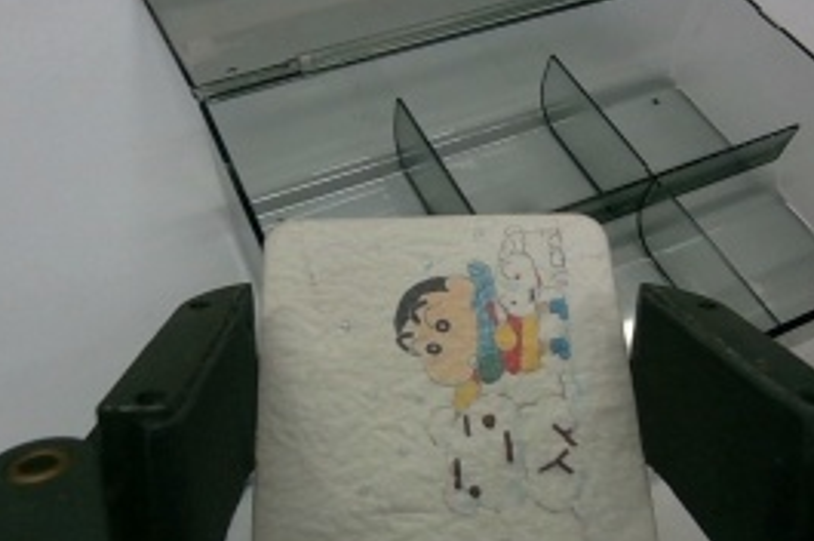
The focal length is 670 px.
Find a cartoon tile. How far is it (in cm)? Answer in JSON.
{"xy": [450, 459], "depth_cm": 9.1}
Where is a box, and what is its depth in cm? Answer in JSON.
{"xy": [456, 63], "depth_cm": 22.3}
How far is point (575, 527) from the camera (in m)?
0.088
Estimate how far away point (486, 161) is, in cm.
23.8
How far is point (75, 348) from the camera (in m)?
0.192
